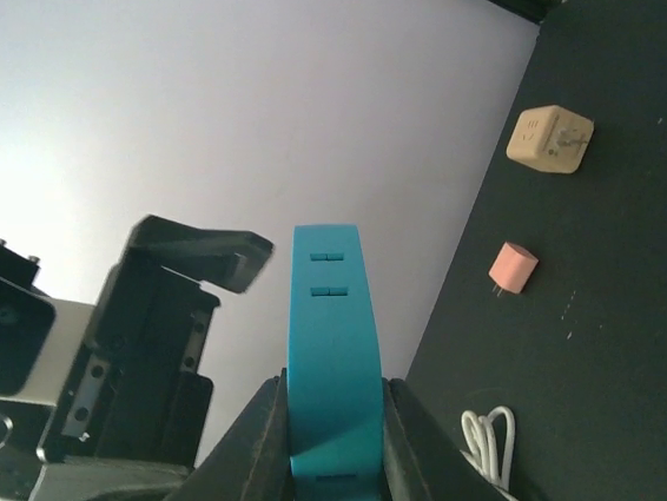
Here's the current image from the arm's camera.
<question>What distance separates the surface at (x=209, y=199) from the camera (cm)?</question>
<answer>Estimated at 68.8 cm.</answer>
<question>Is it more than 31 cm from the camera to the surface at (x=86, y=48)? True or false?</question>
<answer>True.</answer>
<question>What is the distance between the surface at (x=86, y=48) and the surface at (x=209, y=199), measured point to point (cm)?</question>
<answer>The distance is about 26.4 cm.</answer>
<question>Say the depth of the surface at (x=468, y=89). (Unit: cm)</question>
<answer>It's about 72.2 cm away.</answer>
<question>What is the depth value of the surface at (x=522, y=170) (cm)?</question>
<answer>About 58.5 cm from the camera.</answer>
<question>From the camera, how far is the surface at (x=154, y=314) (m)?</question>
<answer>Depth: 0.237 m.</answer>
